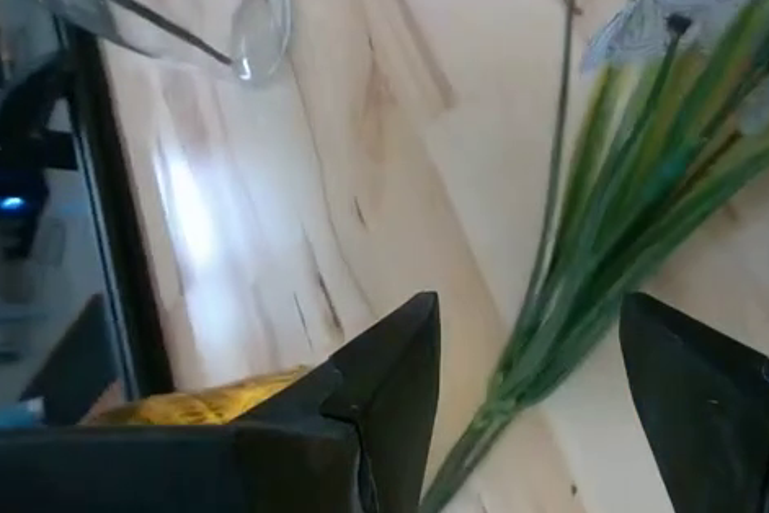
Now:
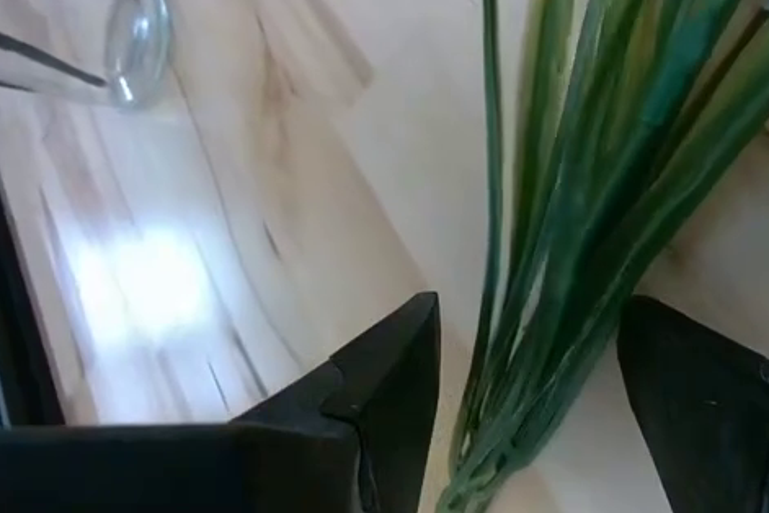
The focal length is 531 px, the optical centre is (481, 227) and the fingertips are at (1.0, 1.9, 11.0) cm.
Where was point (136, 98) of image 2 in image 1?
[254, 79]
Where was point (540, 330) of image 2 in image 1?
[558, 309]
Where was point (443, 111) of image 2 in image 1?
[507, 141]
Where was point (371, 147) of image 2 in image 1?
[447, 154]
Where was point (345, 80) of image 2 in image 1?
[433, 100]
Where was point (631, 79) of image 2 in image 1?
[640, 166]
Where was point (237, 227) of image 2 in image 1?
[330, 193]
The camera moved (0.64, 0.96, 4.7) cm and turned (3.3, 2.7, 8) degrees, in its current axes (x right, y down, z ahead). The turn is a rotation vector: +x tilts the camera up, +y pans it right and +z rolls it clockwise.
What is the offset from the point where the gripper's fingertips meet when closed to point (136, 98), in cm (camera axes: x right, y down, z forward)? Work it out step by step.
Same point in image 1: (254, 79)
Lens distortion: small
Without the rotation = (254, 79) rotated by (-3.3, -2.7, -8) degrees = (210, 143)
Disparity in x = 210 - 136 = 74 px
Pixels from centre = 210 - 481 = -271 px
Depth = (focal length * move right - pixels from centre * move ahead) / disparity = (531 * 0.64 - (-271) * 4.7) / 74 = (339.84 - (-1273.7)) / 74 = 1613.54 / 74 = 21.8 cm
Right of the camera ≈ -14.4 cm
Down from the camera ≈ -5.3 cm
Offset = (right, down, depth) - fingertips = (-14.4, -5.3, 21.8) - (1.0, 1.9, 11.0) = (-15.4, -7.2, 10.8) cm
Between the fingers? no
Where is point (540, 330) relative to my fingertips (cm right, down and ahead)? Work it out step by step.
Same point in image 1: (558, 309)
Lens distortion: small
Without the rotation = (558, 309) rotated by (-3.3, -2.7, -8) degrees = (546, 330)
Disparity in x = 546 - 540 = 6 px, too small to triangulate
Depth ≈ 10.7 cm
Right of the camera = (x - centre x) * depth / focal length = (540 - 481) * 10.7 / 531 = 1.2 cm
Down from the camera = (y - centre y) * depth / focal length = (330 - 227) * 10.7 / 531 = 2.1 cm
Offset = (right, down, depth) - fingertips = (1.2, 2.1, 10.7) - (1.0, 1.9, 11.0) = (0.2, 0.2, -0.3) cm
Between the fingers? yes
